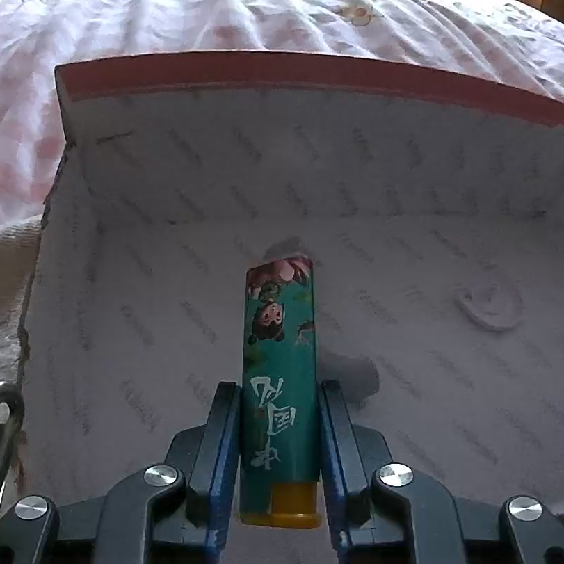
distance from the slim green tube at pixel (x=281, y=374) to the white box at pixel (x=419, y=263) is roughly twelve centimetres
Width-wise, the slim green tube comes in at two centimetres.
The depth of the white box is twenty-one centimetres.
